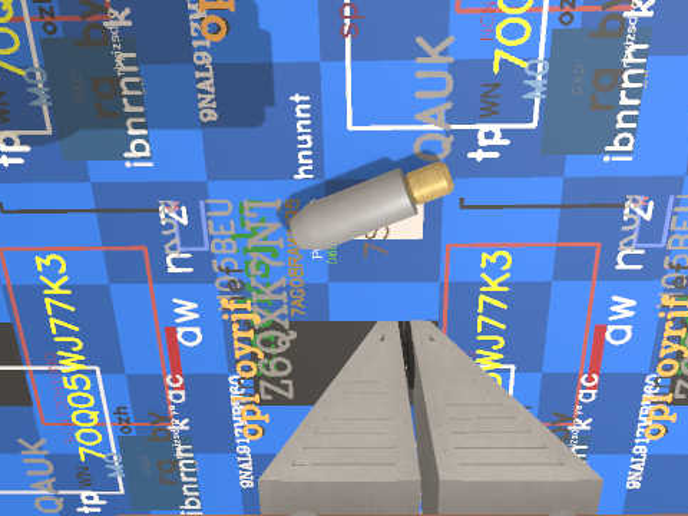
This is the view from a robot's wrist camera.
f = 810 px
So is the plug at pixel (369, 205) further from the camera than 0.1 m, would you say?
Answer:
yes
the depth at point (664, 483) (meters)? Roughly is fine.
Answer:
Approximately 0.32 m.
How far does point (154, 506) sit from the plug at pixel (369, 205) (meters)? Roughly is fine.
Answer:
0.17 m or so.
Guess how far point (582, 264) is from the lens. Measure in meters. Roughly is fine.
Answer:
Somewhere near 0.28 m.
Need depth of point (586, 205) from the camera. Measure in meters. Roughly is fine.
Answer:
Close to 0.27 m.
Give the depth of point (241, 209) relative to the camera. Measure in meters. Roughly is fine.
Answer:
Depth: 0.27 m.
